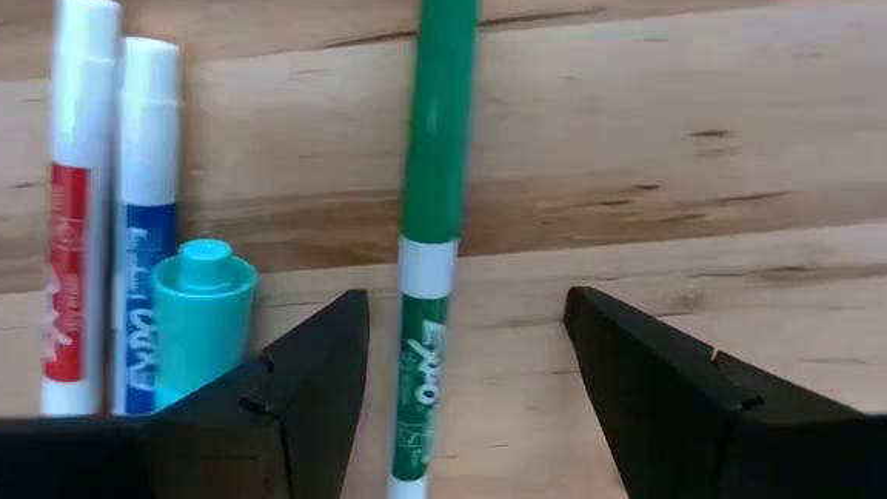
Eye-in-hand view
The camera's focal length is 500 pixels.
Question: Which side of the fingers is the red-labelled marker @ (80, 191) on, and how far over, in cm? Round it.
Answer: 7 left

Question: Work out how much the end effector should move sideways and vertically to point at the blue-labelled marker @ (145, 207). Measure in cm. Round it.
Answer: 6 left, 3 up

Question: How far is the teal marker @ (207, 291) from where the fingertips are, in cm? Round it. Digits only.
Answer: 5

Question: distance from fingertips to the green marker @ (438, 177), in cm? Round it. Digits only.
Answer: 4

